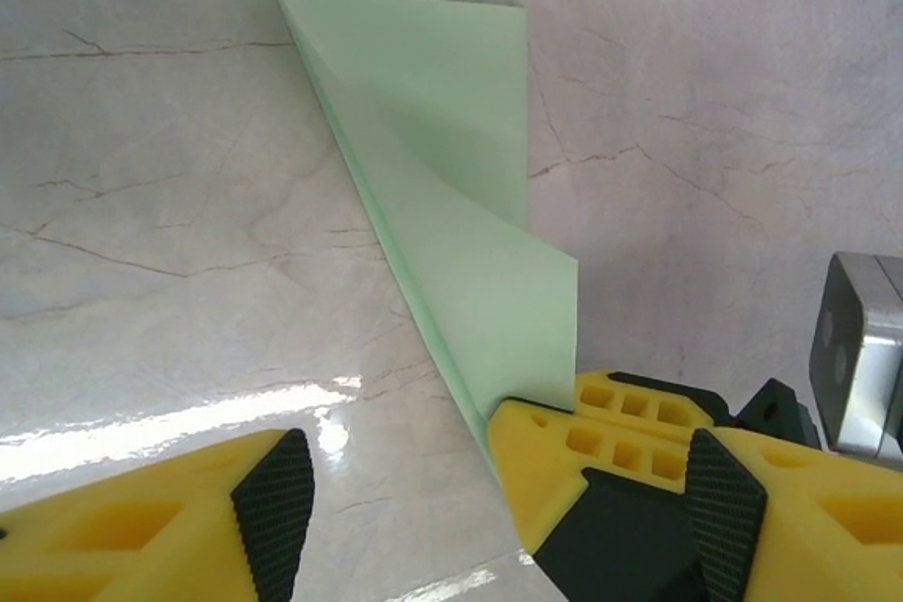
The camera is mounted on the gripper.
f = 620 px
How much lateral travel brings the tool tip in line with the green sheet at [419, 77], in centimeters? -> Left: 2.1 centimetres.
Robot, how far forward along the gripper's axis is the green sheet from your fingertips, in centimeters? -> Approximately 10.3 centimetres.
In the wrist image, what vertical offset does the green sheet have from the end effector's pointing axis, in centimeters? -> Up: 3.5 centimetres.
